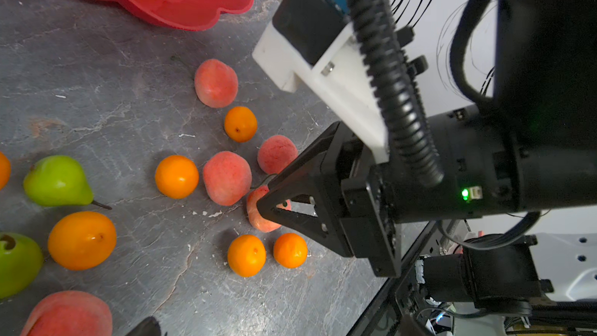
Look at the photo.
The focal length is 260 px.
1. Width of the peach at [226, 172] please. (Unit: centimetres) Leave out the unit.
4.1
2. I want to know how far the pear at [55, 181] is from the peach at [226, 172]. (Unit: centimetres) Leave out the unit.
10.7
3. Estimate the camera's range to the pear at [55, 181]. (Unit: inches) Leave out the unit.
5.9
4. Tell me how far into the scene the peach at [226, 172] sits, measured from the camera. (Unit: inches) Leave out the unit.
8.3
